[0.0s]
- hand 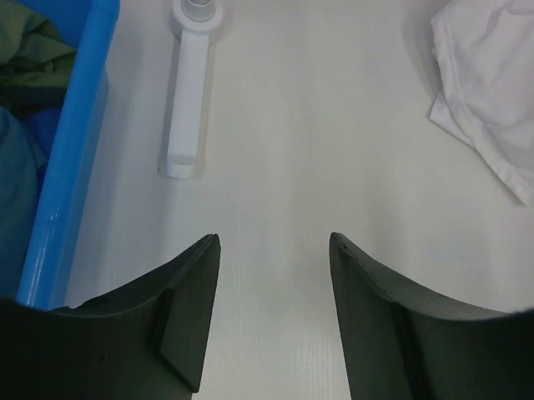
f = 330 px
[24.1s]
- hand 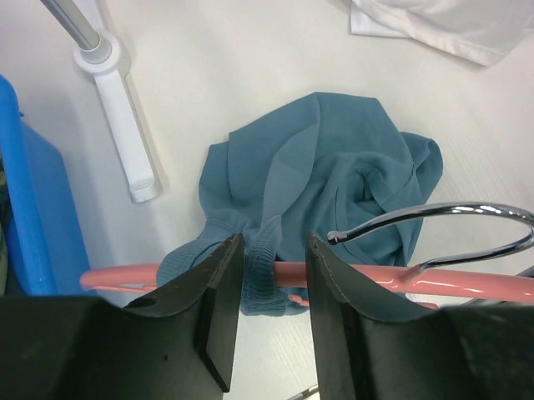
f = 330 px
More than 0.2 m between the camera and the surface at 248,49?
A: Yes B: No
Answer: A: Yes
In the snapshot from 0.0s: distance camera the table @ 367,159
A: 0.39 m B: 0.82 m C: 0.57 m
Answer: A: 0.39 m
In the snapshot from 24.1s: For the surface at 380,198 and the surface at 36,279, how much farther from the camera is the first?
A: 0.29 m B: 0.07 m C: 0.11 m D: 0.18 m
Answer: C: 0.11 m
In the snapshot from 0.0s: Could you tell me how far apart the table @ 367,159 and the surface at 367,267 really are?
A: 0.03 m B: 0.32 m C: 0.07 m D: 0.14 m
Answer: B: 0.32 m
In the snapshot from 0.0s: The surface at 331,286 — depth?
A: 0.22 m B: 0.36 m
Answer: B: 0.36 m
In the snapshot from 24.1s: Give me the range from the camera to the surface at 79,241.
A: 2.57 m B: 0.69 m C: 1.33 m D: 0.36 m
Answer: D: 0.36 m
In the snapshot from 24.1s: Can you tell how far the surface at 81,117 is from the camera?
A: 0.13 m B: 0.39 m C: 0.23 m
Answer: B: 0.39 m
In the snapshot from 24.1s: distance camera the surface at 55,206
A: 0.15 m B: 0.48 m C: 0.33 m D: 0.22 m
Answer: C: 0.33 m
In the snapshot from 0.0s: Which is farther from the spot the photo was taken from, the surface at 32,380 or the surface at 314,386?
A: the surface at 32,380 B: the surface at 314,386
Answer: B: the surface at 314,386
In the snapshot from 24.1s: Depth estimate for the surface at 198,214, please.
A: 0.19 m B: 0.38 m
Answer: B: 0.38 m
